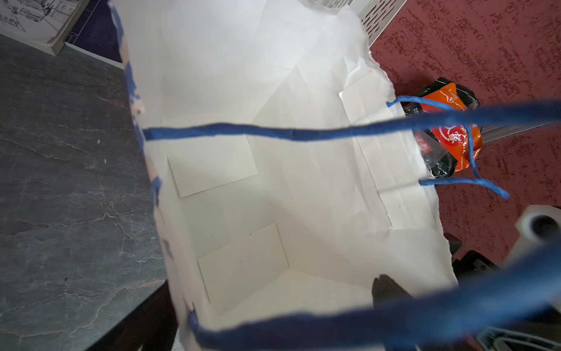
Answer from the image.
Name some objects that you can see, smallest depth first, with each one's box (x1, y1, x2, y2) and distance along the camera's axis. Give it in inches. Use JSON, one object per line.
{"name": "dark blue book", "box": [65, 0, 122, 68], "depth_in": 12.2}
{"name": "orange and black packet", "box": [404, 78, 482, 177], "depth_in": 18.3}

